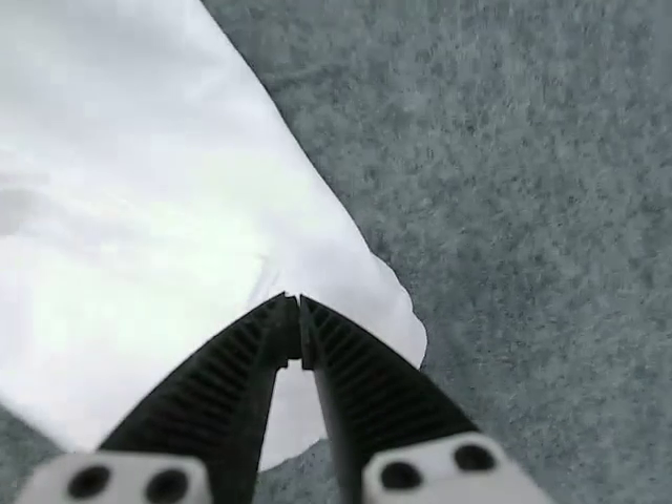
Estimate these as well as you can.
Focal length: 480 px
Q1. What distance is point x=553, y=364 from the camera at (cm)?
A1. Around 22.7 cm.

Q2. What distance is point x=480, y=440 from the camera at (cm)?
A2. Around 8.1 cm.

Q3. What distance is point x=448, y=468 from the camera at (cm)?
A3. Around 7.5 cm.

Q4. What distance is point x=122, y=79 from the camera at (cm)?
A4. Around 15.1 cm.

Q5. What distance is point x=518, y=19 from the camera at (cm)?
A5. Around 18.1 cm.

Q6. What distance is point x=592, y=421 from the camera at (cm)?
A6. Around 24.6 cm.

